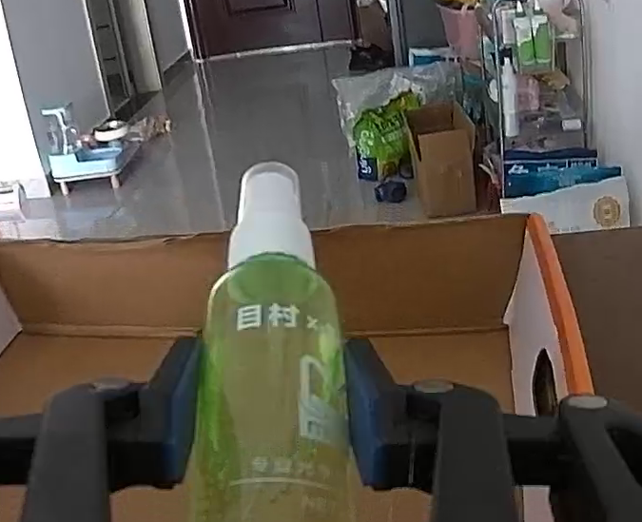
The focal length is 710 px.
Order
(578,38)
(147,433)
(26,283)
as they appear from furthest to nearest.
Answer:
(578,38), (26,283), (147,433)

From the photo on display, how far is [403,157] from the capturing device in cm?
241.4

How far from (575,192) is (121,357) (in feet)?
4.367

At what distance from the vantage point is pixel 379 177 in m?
2.445

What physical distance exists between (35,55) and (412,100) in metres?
1.545

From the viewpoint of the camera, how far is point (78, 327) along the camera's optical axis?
0.420 meters

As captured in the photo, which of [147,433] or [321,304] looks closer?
[147,433]

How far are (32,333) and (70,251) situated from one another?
0.240 ft

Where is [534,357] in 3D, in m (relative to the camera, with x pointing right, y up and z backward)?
(0.094, -0.043, -0.301)

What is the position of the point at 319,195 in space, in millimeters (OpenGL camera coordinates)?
(-7, 232, -2513)

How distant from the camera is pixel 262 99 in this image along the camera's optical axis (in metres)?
3.653

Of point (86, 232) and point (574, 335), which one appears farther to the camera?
point (86, 232)

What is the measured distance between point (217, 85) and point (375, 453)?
4.120 m

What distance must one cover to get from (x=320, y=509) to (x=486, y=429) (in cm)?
3.4

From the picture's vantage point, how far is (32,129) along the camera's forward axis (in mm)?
2641

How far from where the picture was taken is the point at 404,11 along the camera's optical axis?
2734 millimetres

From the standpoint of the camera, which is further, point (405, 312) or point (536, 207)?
point (536, 207)

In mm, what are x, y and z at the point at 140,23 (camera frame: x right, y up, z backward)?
(-1015, 1331, -3742)

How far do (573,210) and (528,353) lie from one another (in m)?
1.314

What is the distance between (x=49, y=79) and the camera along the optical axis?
109.81 inches

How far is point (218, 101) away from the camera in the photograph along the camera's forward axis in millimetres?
3714

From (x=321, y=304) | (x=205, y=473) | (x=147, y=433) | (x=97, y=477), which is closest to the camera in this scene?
(x=97, y=477)

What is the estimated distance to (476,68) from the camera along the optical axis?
2.233 m
